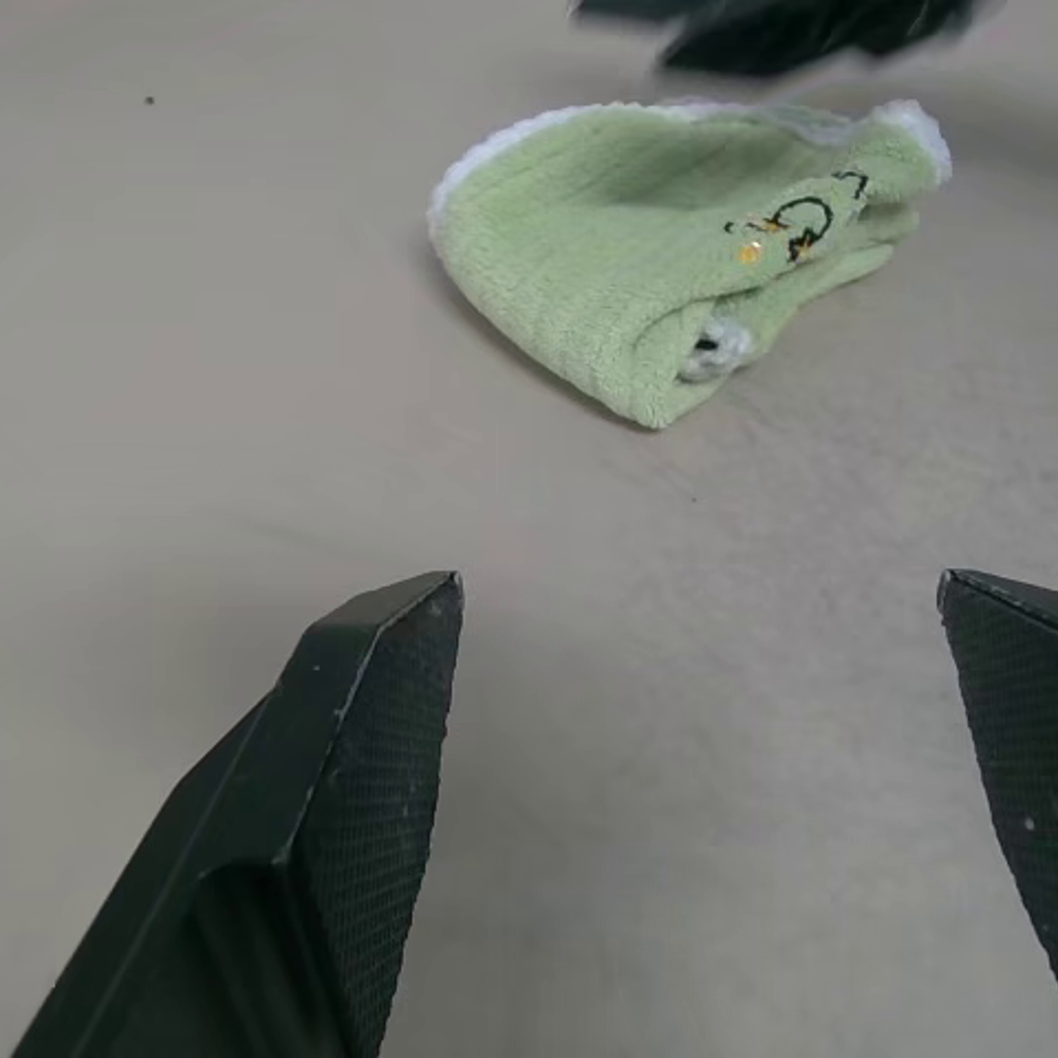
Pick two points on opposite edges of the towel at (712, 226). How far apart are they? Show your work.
Actual size ≈ 9.6 cm
Edges: (618, 103), (787, 323)
Apparent size = √((787 − 618)² + (323 − 103)²) = 277 px
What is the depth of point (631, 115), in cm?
29.5
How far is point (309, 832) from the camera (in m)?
0.061
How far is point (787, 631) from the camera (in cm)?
21.5
